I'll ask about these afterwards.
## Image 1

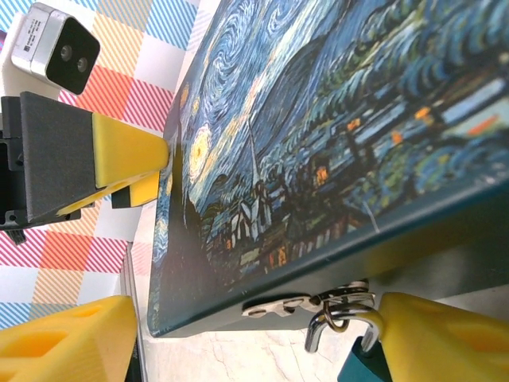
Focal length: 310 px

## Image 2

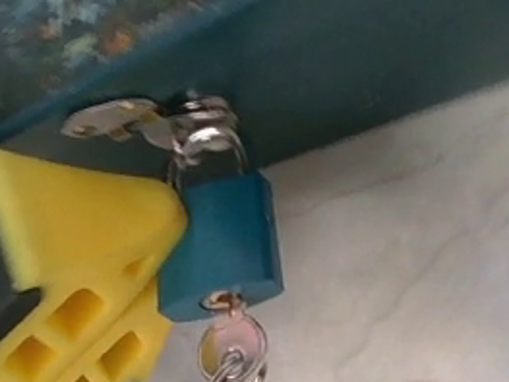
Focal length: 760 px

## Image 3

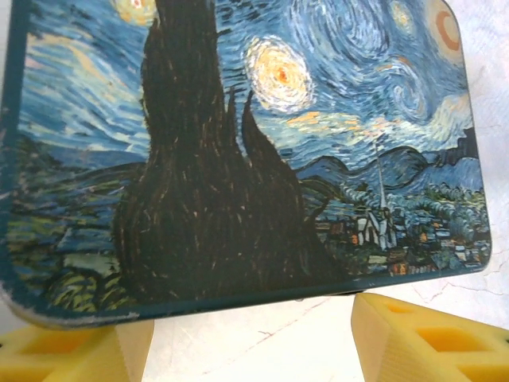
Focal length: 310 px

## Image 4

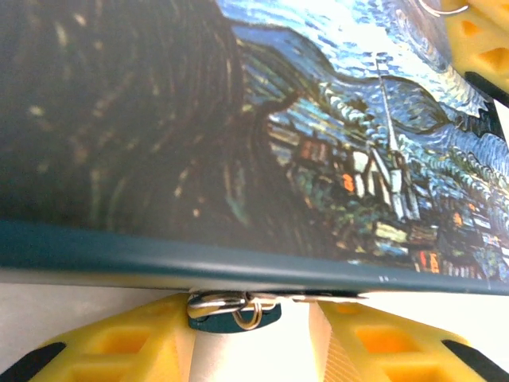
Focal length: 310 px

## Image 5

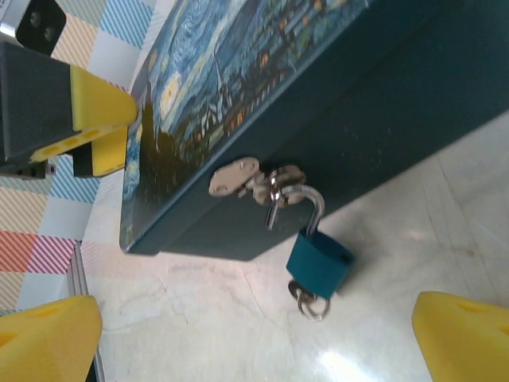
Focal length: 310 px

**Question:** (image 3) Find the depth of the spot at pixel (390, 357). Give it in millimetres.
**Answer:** 71 mm.

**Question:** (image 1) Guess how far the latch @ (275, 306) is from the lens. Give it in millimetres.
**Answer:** It's 72 mm away.

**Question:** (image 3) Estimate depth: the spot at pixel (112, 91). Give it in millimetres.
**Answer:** 63 mm, roughly.

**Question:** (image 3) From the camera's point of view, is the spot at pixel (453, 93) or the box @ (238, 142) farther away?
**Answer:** Probably the spot at pixel (453, 93).

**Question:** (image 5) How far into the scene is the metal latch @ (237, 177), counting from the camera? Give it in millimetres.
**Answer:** It's about 105 mm away.

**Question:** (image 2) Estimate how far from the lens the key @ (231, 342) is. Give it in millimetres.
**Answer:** It's roughly 139 mm from the lens.

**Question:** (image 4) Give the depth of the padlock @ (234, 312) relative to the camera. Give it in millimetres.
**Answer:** It's about 80 mm away.

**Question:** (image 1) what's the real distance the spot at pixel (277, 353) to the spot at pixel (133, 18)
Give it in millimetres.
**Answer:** Approximately 636 mm.

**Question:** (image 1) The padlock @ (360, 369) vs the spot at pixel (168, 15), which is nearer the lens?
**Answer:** Pretty sure it's the padlock @ (360, 369).

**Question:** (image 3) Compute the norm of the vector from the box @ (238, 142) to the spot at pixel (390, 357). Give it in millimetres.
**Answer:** Around 61 mm.

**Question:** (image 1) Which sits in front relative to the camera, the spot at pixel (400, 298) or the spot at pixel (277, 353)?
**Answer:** Pretty sure it's the spot at pixel (400, 298).

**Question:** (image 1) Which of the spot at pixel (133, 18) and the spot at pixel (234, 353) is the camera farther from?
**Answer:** The spot at pixel (133, 18).

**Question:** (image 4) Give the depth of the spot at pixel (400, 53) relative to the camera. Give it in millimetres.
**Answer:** Around 79 mm.

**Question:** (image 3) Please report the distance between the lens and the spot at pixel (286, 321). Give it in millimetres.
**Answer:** That's 162 mm.

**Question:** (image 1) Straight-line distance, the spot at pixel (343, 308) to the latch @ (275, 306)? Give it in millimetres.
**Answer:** That's roughly 17 mm.

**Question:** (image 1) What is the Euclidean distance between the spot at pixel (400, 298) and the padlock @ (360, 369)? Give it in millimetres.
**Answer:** Straight line: 25 mm.

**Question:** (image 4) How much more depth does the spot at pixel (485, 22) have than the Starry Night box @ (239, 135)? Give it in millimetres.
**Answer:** Roughly 23 mm.

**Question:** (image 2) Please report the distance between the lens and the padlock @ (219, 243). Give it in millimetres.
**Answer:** Maybe 145 mm.

